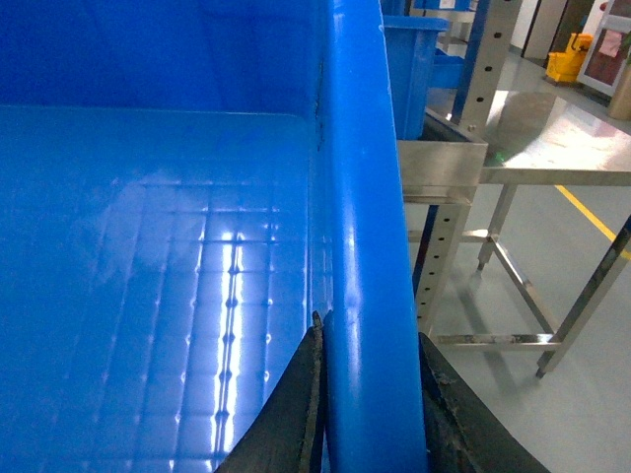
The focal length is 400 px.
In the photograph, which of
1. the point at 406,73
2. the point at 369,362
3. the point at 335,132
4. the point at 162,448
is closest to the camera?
the point at 369,362

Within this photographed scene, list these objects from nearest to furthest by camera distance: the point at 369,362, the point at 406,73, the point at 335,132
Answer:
the point at 369,362 → the point at 335,132 → the point at 406,73

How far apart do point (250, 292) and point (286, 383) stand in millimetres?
165

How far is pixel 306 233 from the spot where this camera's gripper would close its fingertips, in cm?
15.9

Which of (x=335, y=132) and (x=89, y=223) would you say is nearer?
(x=335, y=132)

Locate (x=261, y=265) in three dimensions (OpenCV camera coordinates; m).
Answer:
(-0.038, 0.013, 0.244)

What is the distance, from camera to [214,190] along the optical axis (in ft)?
0.860

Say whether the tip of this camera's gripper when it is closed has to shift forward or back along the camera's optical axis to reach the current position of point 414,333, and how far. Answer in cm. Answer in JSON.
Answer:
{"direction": "back", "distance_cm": 2.6}

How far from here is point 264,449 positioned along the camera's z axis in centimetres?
6.2

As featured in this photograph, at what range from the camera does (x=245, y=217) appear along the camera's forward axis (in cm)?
25.6

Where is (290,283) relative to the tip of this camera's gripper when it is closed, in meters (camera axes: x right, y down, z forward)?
(-0.029, 0.000, 0.140)

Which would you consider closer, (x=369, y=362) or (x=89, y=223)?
(x=369, y=362)

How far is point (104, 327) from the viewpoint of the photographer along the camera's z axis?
0.729 feet

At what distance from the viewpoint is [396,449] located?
66mm

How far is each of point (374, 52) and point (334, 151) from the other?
1.09 inches

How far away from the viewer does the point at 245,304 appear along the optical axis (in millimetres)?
233

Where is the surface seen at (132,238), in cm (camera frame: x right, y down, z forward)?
(-11.9, -0.4, 24.7)

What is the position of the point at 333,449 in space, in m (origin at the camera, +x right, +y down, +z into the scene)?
(0.002, 0.035, 0.068)

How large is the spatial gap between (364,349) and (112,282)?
20.9 centimetres

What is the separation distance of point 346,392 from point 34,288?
236mm

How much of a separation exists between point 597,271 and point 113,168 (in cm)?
119.9

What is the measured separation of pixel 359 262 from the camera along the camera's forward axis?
81 millimetres

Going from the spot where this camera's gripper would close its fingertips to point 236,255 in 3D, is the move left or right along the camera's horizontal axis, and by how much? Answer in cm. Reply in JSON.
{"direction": "left", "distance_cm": 6.3}

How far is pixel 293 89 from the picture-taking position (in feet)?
0.854

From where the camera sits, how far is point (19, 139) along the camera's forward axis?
0.273 m

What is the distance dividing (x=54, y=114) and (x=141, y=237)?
0.128 m
